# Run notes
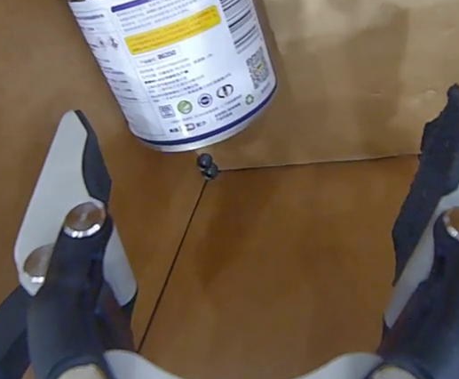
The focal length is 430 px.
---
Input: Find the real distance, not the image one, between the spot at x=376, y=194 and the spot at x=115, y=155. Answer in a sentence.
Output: I get 12.2 cm.
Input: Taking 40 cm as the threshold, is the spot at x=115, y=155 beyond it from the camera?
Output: No
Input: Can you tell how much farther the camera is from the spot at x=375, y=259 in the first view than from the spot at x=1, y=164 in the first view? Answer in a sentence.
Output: The gap is 5.3 cm.
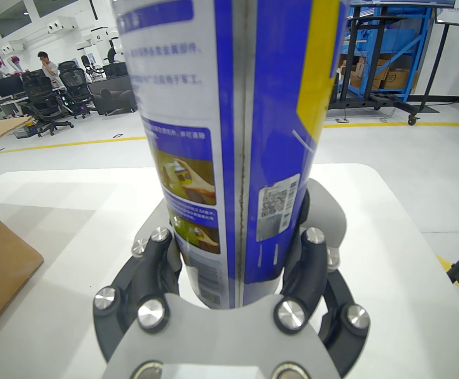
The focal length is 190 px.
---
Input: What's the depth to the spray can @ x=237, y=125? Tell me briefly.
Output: Around 5.2 cm.
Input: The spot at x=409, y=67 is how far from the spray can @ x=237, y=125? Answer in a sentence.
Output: They're about 335.6 cm apart.
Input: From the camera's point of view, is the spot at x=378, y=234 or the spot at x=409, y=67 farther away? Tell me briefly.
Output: The spot at x=409, y=67.
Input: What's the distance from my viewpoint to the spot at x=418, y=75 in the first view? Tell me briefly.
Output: 18.4 cm.
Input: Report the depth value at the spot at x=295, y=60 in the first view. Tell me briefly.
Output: About 19.1 cm from the camera.
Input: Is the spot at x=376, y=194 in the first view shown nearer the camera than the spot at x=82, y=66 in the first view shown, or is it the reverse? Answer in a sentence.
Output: The spot at x=82, y=66 in the first view shown is nearer.
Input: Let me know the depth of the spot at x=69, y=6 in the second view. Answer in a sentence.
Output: It's roughly 377.0 cm from the lens.
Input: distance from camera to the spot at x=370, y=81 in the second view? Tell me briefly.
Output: Roughly 188.3 cm.
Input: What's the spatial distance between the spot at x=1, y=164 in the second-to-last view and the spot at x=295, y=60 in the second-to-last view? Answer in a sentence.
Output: They're about 12.7 cm apart.
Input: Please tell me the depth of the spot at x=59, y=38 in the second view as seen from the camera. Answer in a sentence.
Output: It's about 417.5 cm away.
